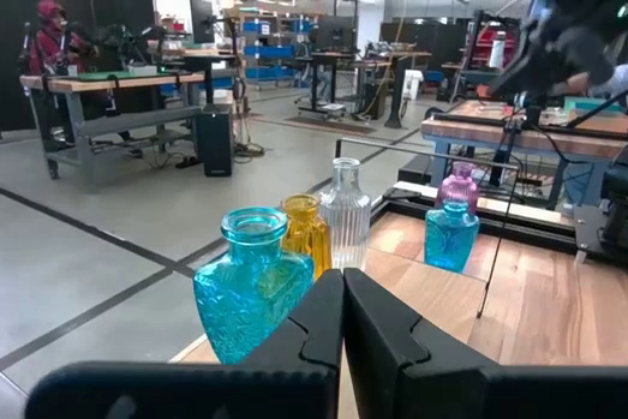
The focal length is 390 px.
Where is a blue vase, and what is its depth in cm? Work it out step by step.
Location: (453, 223)
Opposite edges: (427, 234), (476, 237)
Apparent span = sqrt((476 - 427)**2 + (237 - 234)**2) = 49 px
Real span ~ 6.3 cm
Depth = focal length * real span / apparent span = 390 * 6.3 / 49 = 50.1 cm
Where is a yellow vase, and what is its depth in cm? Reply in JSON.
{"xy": [305, 239], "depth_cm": 33.9}
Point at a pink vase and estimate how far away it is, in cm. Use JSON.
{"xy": [458, 187], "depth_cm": 56.8}
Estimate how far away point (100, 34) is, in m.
3.13
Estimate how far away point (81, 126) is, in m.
2.98
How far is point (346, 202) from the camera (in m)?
0.41
